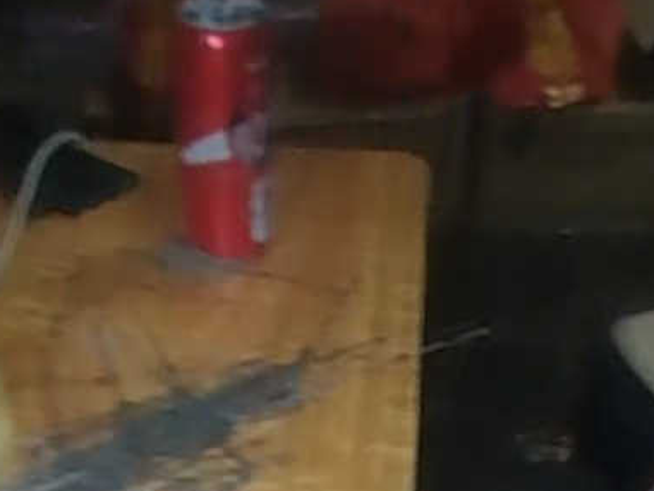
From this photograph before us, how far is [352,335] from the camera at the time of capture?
0.57 m

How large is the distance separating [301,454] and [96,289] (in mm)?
177

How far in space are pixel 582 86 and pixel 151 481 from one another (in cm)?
178.4

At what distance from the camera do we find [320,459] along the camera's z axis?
0.49 metres

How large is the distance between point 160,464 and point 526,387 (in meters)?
1.21

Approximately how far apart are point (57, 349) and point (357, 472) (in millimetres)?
182

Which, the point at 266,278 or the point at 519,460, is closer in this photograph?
the point at 266,278

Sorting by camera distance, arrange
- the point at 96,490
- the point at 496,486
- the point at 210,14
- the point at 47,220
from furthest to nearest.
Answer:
the point at 496,486, the point at 47,220, the point at 210,14, the point at 96,490

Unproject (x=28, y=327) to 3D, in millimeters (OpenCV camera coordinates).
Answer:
(-165, 45, 569)

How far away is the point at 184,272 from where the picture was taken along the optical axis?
2.029 feet

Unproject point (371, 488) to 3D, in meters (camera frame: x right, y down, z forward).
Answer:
(0.020, 0.109, 0.473)

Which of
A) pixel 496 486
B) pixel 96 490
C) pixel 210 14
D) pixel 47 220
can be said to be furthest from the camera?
pixel 496 486

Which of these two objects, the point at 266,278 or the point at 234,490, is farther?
the point at 266,278

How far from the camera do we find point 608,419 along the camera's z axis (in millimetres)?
1569

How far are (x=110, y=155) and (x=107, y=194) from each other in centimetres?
3.6

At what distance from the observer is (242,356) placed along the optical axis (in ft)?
1.81

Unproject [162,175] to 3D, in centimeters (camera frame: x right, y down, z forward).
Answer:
(-11.4, -4.8, 72.4)

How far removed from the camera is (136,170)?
2.385 feet

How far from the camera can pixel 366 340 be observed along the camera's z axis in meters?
0.57

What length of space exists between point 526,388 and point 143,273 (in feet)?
3.65

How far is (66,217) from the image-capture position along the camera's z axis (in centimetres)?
67.6

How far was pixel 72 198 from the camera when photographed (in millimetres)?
719

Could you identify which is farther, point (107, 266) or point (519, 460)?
point (519, 460)
